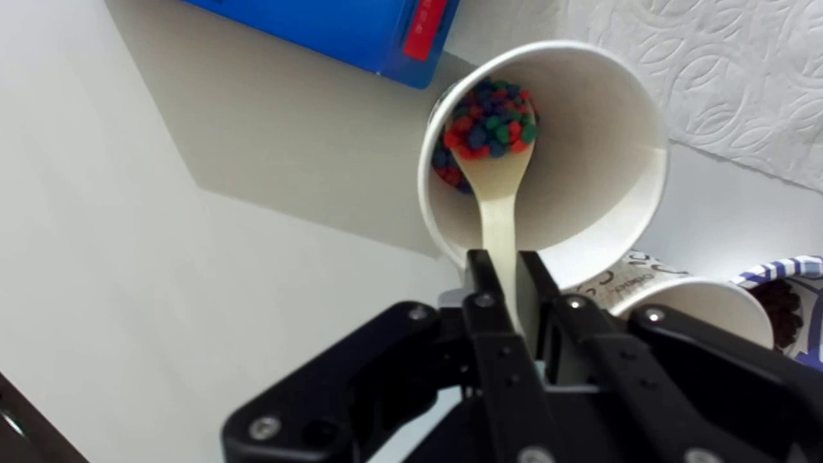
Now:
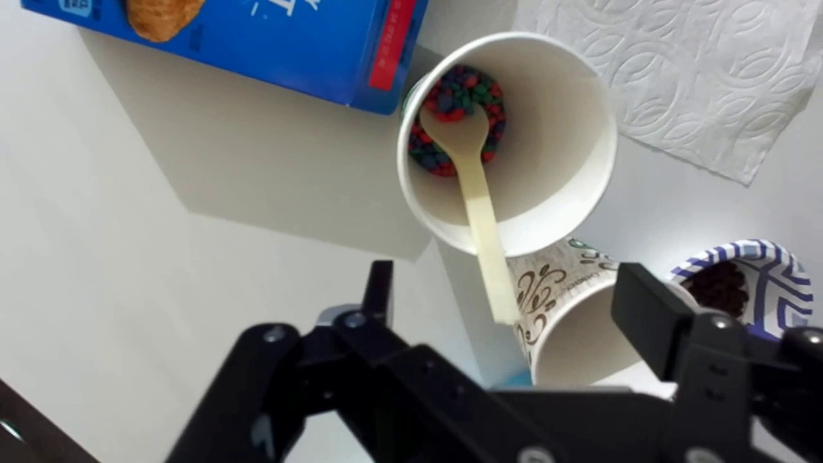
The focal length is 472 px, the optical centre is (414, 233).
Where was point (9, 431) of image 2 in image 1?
[10, 424]
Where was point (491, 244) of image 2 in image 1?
moved
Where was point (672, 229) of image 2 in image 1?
[721, 242]
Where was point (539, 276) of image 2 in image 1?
hidden
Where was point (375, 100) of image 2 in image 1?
[408, 72]
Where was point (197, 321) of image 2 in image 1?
[200, 310]
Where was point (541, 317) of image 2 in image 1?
hidden
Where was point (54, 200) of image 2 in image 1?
[58, 167]
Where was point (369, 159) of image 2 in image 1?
[396, 143]
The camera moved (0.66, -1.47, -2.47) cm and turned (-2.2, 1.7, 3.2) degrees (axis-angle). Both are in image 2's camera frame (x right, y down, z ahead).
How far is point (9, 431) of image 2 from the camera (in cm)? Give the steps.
Match in image 1: (10, 424)
Lens distortion: small
Without the rotation = (10, 424) rotated by (2.2, -1.7, -3.2) degrees = (3, 431)
Parallax in x = 3 - 9 = -6 px, too small to triangulate
Depth by eye ≈ 118.5 cm
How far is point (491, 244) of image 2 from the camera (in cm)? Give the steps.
Match in image 1: it moved, so can't triangulate
Depth by eye ≈ 19.5 cm
